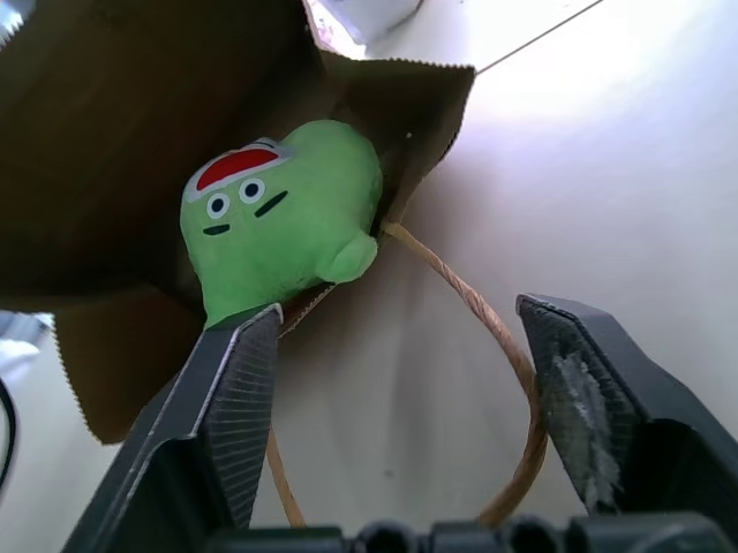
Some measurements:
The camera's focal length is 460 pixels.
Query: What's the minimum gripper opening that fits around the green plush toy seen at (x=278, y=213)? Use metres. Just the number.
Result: 0.086
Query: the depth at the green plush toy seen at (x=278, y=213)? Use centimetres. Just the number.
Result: 17.8
